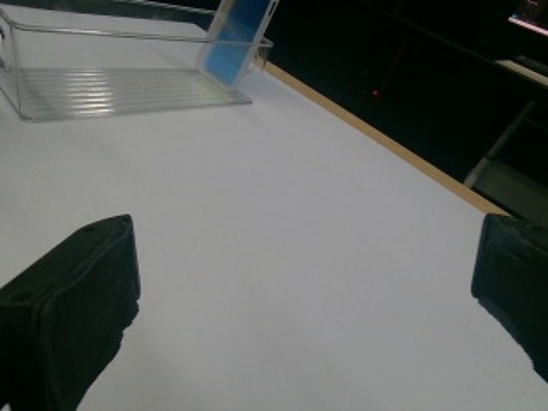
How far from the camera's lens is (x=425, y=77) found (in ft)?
5.702

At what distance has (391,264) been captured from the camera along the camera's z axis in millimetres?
295

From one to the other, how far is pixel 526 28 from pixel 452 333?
5.085 feet

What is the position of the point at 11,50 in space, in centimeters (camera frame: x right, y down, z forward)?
(-18.5, -10.9, 26.0)

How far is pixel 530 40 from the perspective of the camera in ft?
4.473

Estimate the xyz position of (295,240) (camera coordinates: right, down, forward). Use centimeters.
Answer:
(1.6, 2.6, 28.1)

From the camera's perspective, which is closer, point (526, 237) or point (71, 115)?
point (526, 237)

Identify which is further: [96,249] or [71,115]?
[71,115]

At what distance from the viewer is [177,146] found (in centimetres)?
33.2

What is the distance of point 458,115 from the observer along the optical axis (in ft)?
5.351

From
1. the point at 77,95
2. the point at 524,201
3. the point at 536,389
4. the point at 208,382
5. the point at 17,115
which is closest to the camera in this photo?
the point at 208,382

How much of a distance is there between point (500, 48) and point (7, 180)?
1668 millimetres

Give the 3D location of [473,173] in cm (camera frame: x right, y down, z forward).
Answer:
(86.2, -13.7, 160.3)

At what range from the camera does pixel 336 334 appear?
225 millimetres

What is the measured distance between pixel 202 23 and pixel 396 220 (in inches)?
12.95

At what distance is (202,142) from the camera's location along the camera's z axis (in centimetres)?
34.9

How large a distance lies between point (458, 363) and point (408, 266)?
0.271 ft

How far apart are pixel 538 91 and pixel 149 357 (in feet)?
3.725

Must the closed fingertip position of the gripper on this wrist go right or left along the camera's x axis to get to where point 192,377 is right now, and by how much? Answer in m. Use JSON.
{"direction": "left", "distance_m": 0.048}

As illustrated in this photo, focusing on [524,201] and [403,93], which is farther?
[403,93]

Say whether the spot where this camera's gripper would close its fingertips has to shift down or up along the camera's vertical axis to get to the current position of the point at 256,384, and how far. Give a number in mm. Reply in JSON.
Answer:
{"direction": "down", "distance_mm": 83}

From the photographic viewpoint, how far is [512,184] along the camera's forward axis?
155.7 centimetres

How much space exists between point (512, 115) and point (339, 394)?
5.465ft

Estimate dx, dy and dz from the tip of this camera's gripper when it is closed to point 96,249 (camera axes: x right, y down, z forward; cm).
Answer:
(-4.0, 0.1, -4.7)

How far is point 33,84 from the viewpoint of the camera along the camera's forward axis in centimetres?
33.0

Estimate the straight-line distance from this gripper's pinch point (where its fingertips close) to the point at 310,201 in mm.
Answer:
220

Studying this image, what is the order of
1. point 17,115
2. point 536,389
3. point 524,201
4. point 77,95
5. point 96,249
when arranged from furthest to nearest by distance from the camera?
1. point 524,201
2. point 77,95
3. point 17,115
4. point 536,389
5. point 96,249
